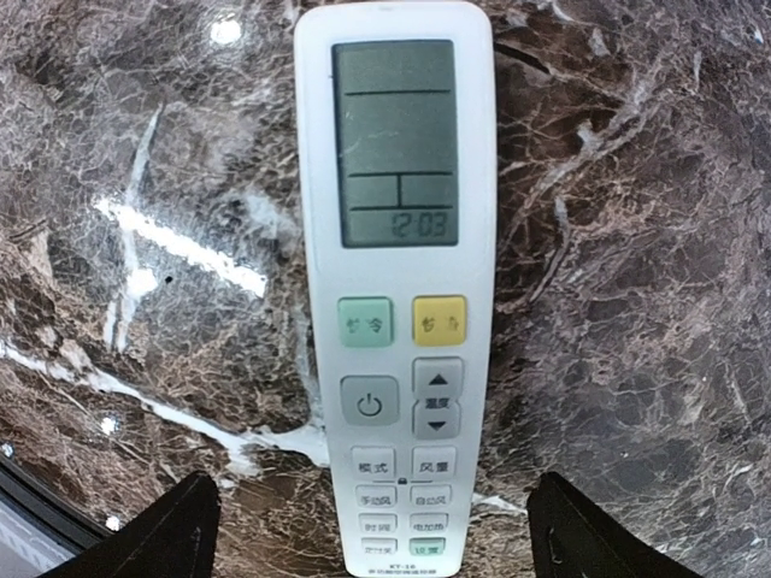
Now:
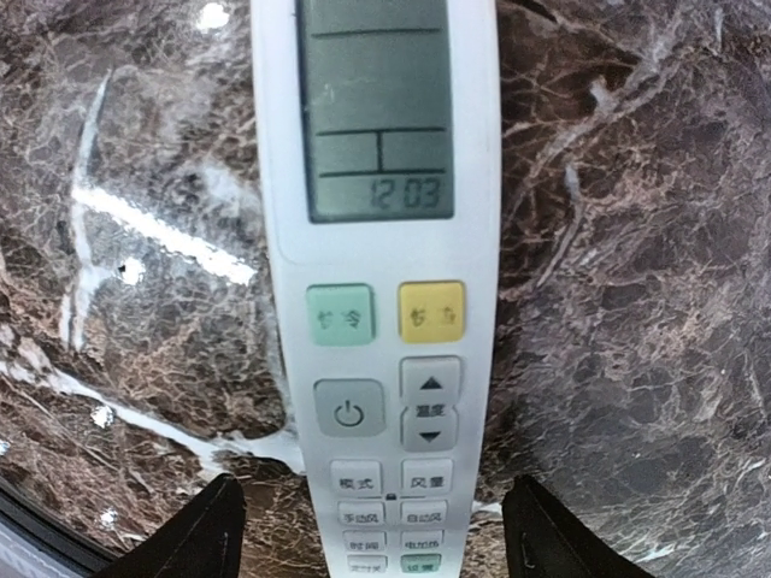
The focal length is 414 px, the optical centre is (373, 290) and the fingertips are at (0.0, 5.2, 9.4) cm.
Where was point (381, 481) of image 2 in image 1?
[395, 466]
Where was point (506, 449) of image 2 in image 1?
[504, 445]
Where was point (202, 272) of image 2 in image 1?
[242, 285]
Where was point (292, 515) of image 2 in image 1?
[310, 506]
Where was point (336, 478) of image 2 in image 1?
[356, 463]
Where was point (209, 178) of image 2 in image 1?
[251, 205]
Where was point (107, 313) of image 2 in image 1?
[152, 319]
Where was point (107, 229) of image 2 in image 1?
[156, 244]
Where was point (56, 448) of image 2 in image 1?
[88, 443]
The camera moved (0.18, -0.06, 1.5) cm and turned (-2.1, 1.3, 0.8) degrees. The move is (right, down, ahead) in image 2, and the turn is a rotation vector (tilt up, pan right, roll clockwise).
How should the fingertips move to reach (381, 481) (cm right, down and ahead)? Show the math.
Match in image 1: (395, 466)
Lens distortion: small
Without the rotation = (395, 466) rotated by (2.1, -1.3, -0.8) degrees = (388, 448)
Shift in y = 448 - 481 = -33 px
Pixels from centre = 448 - 290 = 158 px
Depth = (focal length * move down - pixels from centre * move ahead) / shift = (414 * (-0.06) - 158 * 1.5) / (-33) = (-24.84 - 237) / (-33) = -261.84 / (-33) = 7.9 cm
Right of the camera ~ 0.2 cm
Down from the camera ~ 4.0 cm
From the fingertips = (right, down, depth) - fingertips = (0.2, 4.0, 7.9) - (0.0, 5.2, 9.4) = (0.2, -1.2, -1.5) cm
Between the fingers? maybe
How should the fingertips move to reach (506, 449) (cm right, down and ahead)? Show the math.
Match in image 1: (504, 445)
Lens distortion: noticeable, but triangulation still works here
Without the rotation = (504, 445) rotated by (2.1, -1.3, -0.8) degrees = (494, 425)
Shift in y = 425 - 449 = -24 px
Pixels from centre = 425 - 290 = 135 px
Depth = (focal length * move down - pixels from centre * move ahead) / shift = (414 * (-0.06) - 135 * 1.5) / (-24) = (-24.84 - 202.5) / (-24) = -227.34 / (-24) = 9.5 cm
Right of the camera ~ 3.3 cm
Down from the camera ~ 4.0 cm
From the fingertips = (right, down, depth) - fingertips = (3.3, 4.0, 9.5) - (0.0, 5.2, 9.4) = (3.3, -1.2, 0.1) cm
Between the fingers? maybe
